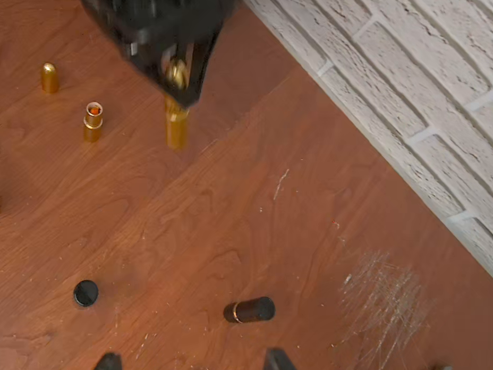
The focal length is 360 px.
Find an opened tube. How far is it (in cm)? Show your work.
Pixel: (94, 121)
Edges: (93, 101), (93, 142)
Apparent size = 142 − 101 = 41 px
Actual size ≈ 4.6 cm
Depth = focal length × actual size / apparent size = 360 × 4.6 / 41 = 40.4 cm
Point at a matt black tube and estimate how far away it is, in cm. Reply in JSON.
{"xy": [248, 309], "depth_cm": 35.3}
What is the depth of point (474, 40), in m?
0.437
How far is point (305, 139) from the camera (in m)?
0.529
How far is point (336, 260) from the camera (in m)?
0.474
